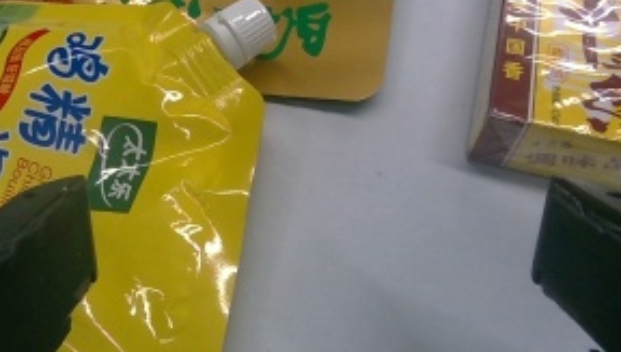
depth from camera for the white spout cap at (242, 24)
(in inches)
6.4
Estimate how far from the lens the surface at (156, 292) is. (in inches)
5.1
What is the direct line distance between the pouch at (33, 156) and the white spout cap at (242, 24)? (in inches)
3.2
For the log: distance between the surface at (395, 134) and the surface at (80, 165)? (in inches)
4.2
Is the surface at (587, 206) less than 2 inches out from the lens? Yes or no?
No.
